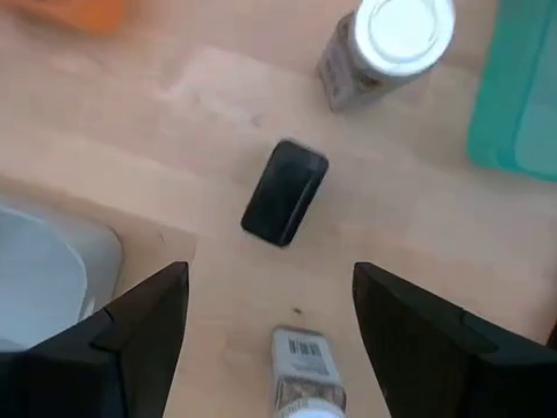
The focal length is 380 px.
Pretend the robot grabs the white-lidded jar at (389, 42) and brings it to the orange bin at (95, 22). Does the gripper carry it left or right in the frame?
left

To get to the orange bin at (95, 22) in this view, which way must the small jar at (309, 388) slide, left or right?
left

What is the depth of the orange bin at (95, 22) relative to the white-lidded jar at (389, 42), as seen from the camera: farther or closer?
farther

Direction in the image for moving the orange bin at (95, 22) to the small jar at (309, 388)? Answer up or down.
down

The small jar at (309, 388) doesn't move. Which direction in the frame, up or down, does the white-lidded jar at (389, 42) have to travel to reach it?
down

